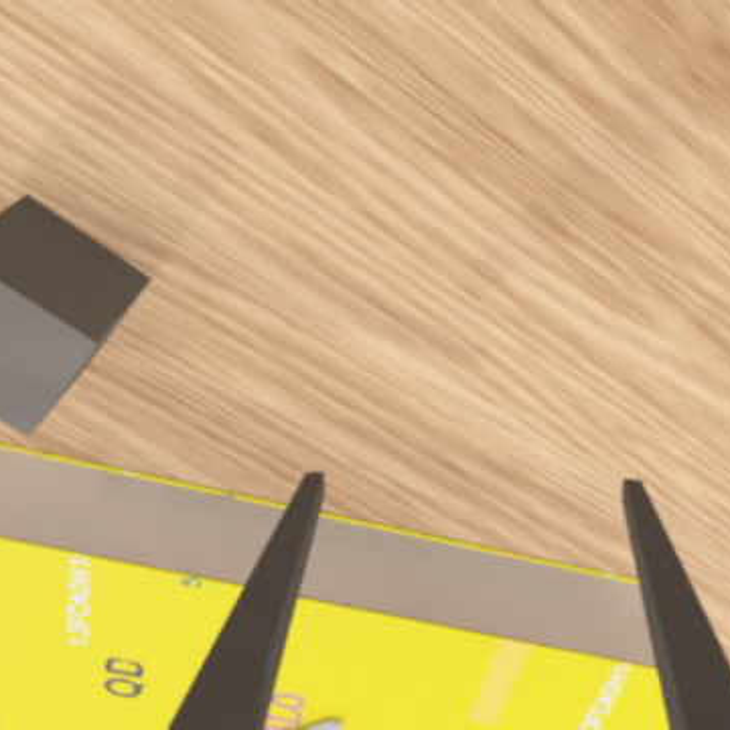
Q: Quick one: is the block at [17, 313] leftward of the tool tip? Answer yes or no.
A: Yes
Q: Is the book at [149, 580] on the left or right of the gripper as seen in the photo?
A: Left, as far as I can tell.
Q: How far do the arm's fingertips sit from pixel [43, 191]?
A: The gap is 12.5cm.
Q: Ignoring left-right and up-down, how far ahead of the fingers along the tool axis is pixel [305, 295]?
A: Around 3.7cm forward.
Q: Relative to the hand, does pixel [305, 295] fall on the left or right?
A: Left, judging by the image.
